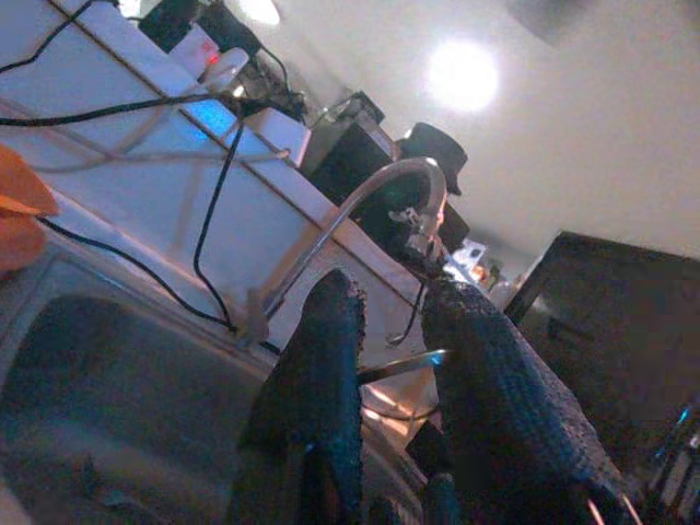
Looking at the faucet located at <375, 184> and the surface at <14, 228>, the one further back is the faucet located at <375, 184>.
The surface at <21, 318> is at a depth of 0.30m.
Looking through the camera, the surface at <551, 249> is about 0.71m away.
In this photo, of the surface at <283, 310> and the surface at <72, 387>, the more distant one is the surface at <283, 310>.
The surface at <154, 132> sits 0.51m from the camera.
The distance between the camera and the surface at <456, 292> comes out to 0.09m.
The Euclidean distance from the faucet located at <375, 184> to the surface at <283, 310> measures 0.23m.
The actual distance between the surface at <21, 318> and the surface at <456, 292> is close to 0.33m.
